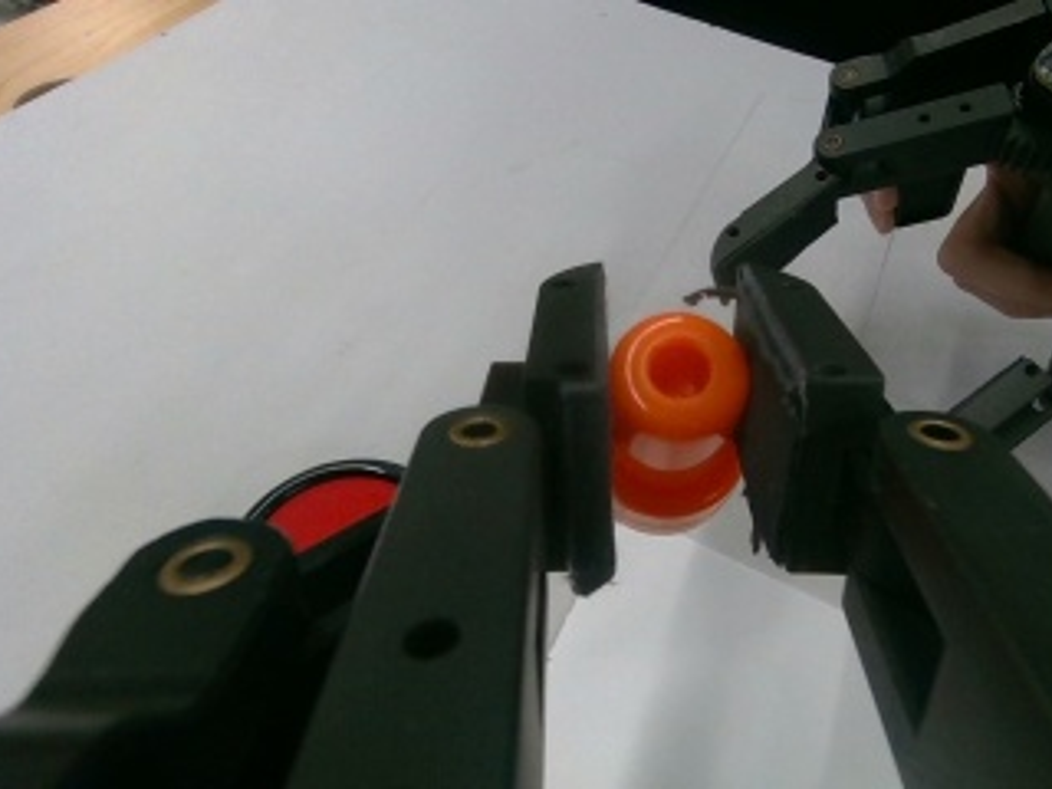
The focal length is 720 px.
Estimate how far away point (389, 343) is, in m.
0.267
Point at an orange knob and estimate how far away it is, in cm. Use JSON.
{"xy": [675, 356], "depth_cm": 10.6}
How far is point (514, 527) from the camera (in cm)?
6.4
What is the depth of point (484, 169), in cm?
33.6
